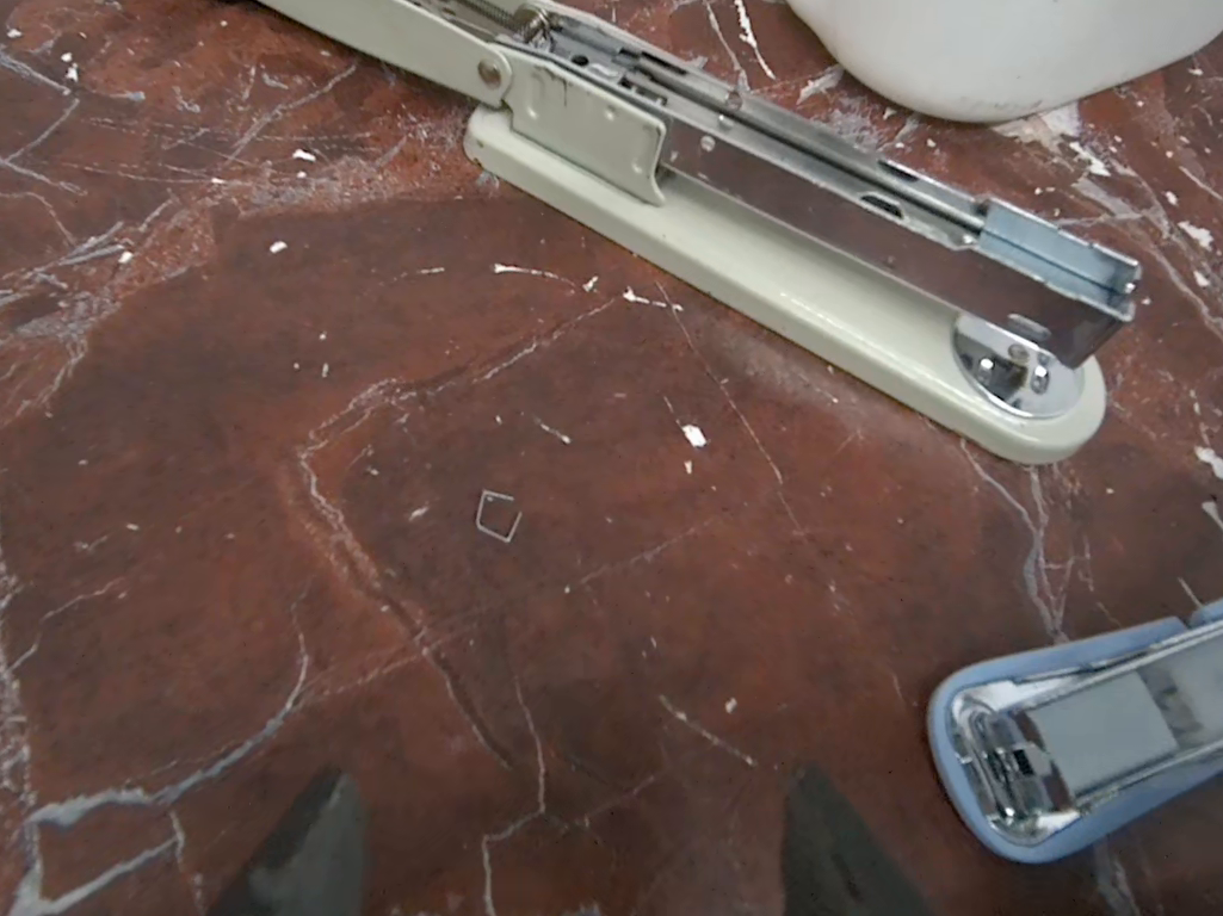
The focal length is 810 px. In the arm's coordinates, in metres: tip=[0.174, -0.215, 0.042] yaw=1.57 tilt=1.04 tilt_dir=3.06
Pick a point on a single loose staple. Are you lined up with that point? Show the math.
Single loose staple: pixel (498, 515)
Spot straight below the gripper: (526, 846)
Offset right in the image: about -0.006 m
Offset up in the image: about 0.051 m
Image right, in the arm's axes = (cos(yaw), sin(yaw)) = (cos(1.57), sin(1.57)) = (0.001, 1.000)
Image up, in the arm's axes = (-sin(yaw), cos(yaw)) = (-1.000, 0.001)
Move = offset right * image right + offset up * image up = -0.006 * (0.001, 1.000) + 0.051 * (-1.000, 0.001) = (-0.051, -0.006) m
Goal = tip + move = (0.174, -0.215) + (-0.051, -0.006) = (0.123, -0.221) m
Length of the move = sqrt((-0.051)^2 + (-0.006)^2) = 0.051 m
Lined up (within 0.02 m)? 0.051 >= 0.02, so no
